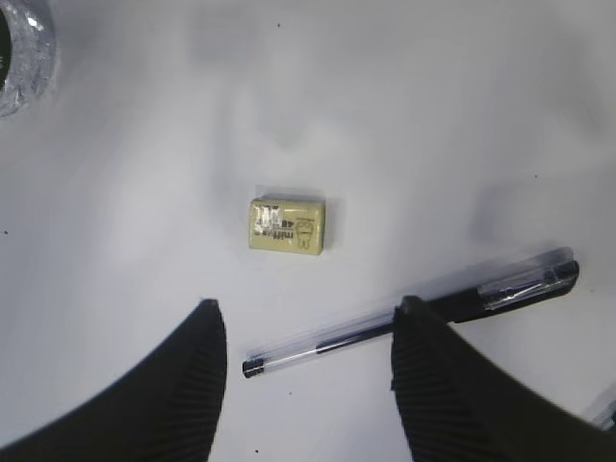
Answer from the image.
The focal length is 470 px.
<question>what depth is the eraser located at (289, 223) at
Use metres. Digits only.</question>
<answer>0.207</answer>
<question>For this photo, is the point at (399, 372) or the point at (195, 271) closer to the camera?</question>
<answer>point at (399, 372)</answer>
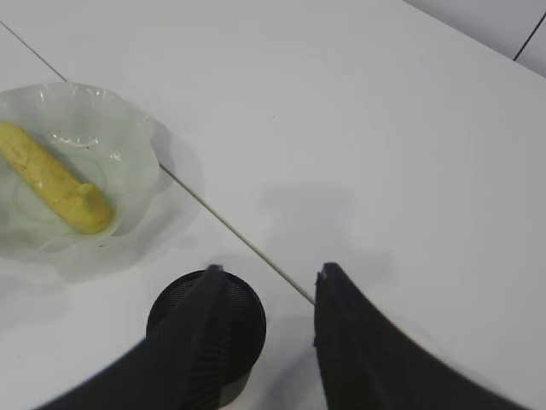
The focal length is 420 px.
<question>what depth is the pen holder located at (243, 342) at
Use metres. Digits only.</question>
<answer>0.285</answer>
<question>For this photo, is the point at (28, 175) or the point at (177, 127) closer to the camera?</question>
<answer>point at (28, 175)</answer>
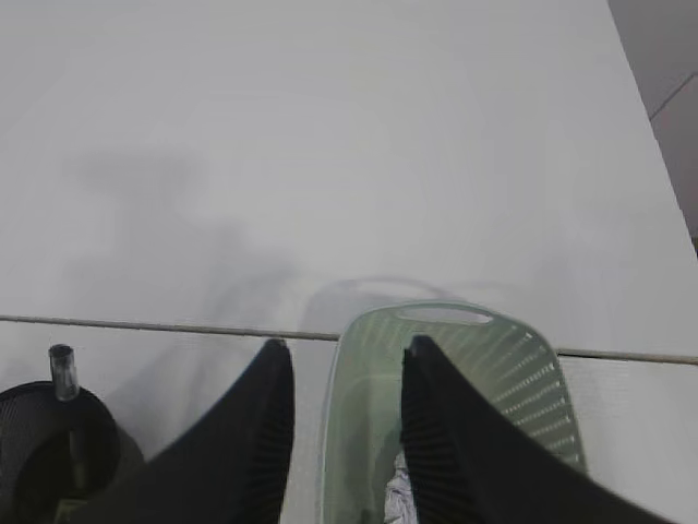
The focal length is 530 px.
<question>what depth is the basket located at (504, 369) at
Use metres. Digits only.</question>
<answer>0.379</answer>
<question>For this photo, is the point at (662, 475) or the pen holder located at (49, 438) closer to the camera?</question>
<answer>pen holder located at (49, 438)</answer>
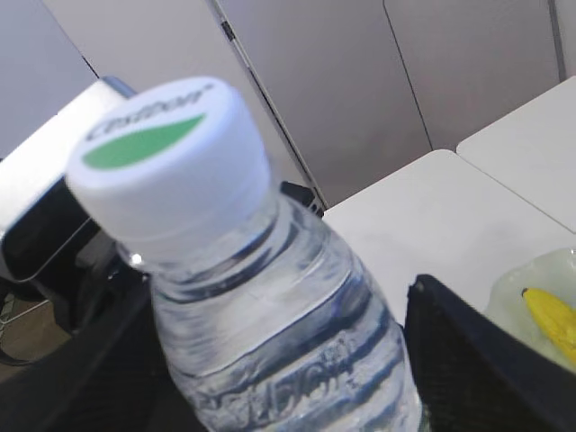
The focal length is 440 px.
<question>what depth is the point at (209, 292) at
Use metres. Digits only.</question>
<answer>0.096</answer>
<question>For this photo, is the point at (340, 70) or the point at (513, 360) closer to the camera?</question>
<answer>point at (513, 360)</answer>
